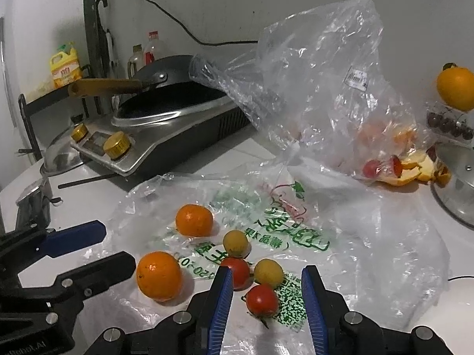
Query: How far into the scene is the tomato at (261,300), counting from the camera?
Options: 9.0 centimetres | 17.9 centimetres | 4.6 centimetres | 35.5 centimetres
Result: 17.9 centimetres
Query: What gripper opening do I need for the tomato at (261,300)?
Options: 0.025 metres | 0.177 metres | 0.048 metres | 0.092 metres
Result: 0.025 metres
